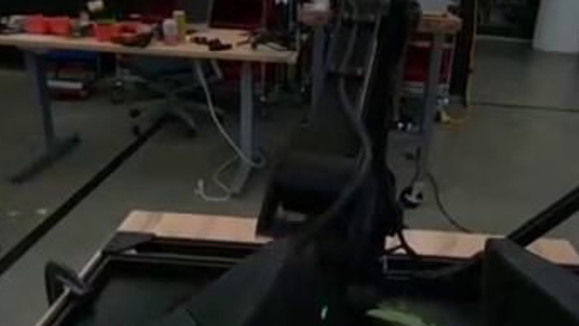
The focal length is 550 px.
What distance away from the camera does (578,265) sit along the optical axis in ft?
2.652

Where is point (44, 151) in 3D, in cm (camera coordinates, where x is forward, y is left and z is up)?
(354.2, 149.1, 6.7)

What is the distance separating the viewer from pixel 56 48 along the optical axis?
9.615ft

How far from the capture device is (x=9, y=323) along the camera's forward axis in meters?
2.102

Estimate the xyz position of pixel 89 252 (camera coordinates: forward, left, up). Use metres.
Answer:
(2.564, 0.892, -0.402)

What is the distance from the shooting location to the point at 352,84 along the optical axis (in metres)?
0.483

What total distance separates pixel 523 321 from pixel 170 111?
424.3cm

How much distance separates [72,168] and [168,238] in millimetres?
2756

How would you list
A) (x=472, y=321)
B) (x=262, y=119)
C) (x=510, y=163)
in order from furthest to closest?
(x=262, y=119), (x=510, y=163), (x=472, y=321)

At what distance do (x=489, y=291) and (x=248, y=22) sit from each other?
149.08 inches

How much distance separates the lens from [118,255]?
0.828 m

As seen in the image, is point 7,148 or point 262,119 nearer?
point 7,148

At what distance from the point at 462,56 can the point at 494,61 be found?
53.77 inches

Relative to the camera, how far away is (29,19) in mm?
3143

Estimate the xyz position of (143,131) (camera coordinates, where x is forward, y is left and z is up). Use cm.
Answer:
(397.5, 100.8, 21.9)

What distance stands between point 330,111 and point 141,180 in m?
2.944

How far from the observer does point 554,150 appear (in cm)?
382.2

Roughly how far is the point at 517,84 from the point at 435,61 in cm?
271.2

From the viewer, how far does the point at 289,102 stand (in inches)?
177.77

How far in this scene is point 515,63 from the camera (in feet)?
19.049

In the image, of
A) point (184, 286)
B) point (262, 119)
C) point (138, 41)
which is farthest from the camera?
point (262, 119)

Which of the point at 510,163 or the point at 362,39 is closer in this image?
the point at 362,39

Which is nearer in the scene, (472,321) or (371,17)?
(371,17)
